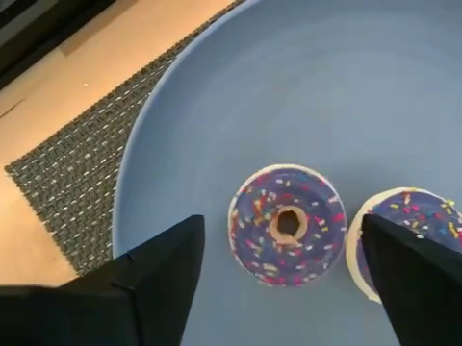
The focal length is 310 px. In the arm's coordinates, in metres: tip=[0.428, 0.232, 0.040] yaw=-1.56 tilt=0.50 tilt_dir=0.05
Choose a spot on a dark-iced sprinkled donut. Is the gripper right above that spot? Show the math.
Dark-iced sprinkled donut: pixel (286, 258)
Going straight down, the gripper lands at: (284, 230)
Error right in the image ≈ 0.001 m
Error up in the image ≈ -0.010 m
Image right, in the arm's axes = (cos(yaw), sin(yaw)) = (cos(-1.56), sin(-1.56)) = (0.011, -1.000)
Image up, in the arm's axes = (-sin(yaw), cos(yaw)) = (1.000, 0.011)
Move = error right × image right + error up × image up = 0.001 × (0.011, -1.000) + (-0.010) × (1.000, 0.011) = (-0.010, -0.001) m
Target = tip + move = (0.428, 0.232) + (-0.010, -0.001) = (0.418, 0.231) m
Distance to move = √((-0.010)² + (-0.001)²) = 0.010 m
Lined up (within 0.02 m)? 0.010 < 0.02, so yes
